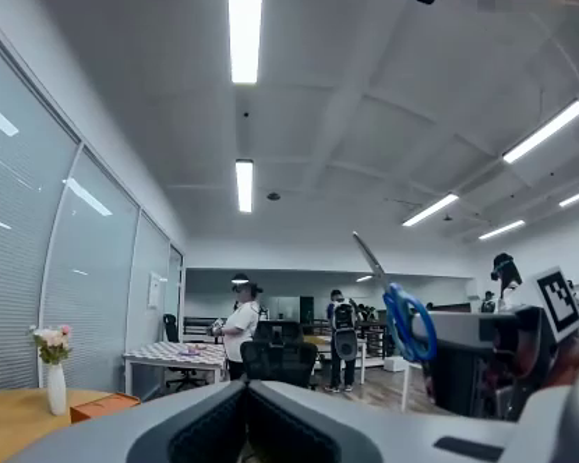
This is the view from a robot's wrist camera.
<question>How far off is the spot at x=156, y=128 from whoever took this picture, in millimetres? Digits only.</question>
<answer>2458</answer>
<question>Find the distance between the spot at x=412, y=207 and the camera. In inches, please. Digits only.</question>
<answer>203.3</answer>
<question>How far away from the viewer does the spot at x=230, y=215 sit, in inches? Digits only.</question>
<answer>177.5</answer>
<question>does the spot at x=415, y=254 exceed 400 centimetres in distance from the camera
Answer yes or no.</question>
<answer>Yes.</answer>
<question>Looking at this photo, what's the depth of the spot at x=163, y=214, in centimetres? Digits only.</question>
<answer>284.2</answer>
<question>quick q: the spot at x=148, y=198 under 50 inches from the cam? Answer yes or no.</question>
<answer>No.</answer>
